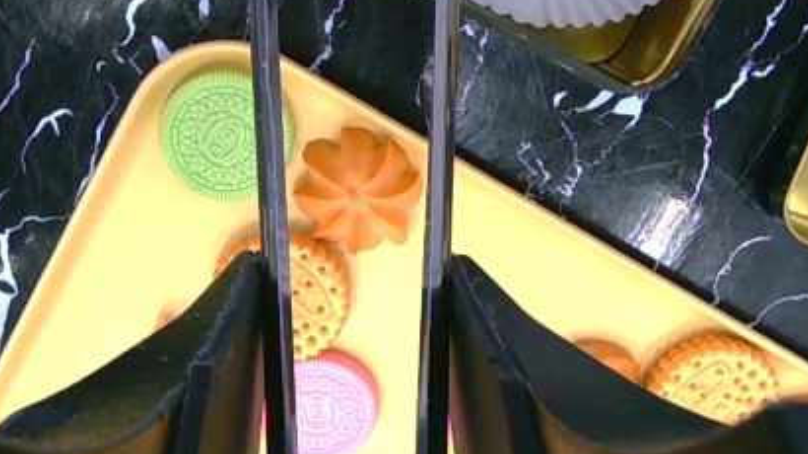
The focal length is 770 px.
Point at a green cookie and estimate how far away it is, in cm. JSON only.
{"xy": [209, 117], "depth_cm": 25.1}
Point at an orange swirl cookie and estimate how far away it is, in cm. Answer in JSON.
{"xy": [718, 378], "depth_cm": 27.3}
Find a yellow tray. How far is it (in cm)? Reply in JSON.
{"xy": [140, 249], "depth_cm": 27.0}
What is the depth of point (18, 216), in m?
0.270
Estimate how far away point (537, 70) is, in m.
0.258
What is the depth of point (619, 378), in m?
0.087
